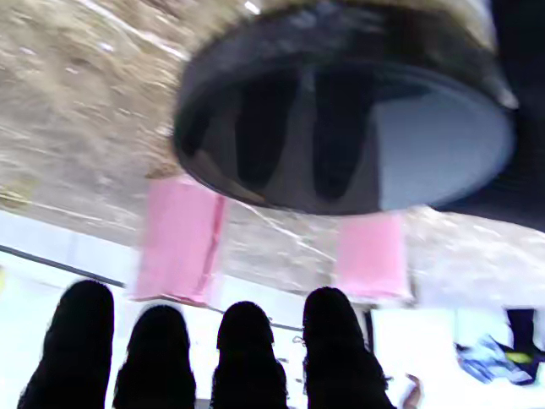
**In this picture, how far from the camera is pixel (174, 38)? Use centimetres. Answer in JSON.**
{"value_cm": 22}

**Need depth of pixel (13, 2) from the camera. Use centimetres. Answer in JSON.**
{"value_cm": 20}

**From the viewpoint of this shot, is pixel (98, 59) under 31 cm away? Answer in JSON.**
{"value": true}

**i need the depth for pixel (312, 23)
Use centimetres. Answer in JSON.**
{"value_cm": 9}

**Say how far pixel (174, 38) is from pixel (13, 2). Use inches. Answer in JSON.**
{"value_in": 3}

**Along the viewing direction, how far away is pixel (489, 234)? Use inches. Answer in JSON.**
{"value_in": 17}

